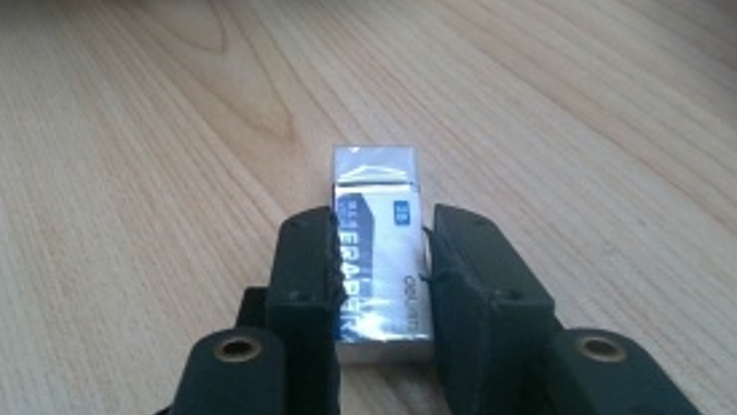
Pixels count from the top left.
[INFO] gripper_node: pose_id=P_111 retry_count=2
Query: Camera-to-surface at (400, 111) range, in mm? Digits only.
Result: 142
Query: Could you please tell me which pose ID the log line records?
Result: The log line records the pose ID P_111.
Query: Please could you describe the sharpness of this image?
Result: Soft and slightly blurry.
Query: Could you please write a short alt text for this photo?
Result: A wrapped eraser sits between two dark gripper jaws on a wood-grain surface.
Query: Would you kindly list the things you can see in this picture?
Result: I can see an eraser in a shiny wrapper, a pair of dark gripper jaws and a light wood-grain surface.
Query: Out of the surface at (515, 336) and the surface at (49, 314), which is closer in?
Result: surface at (515, 336)
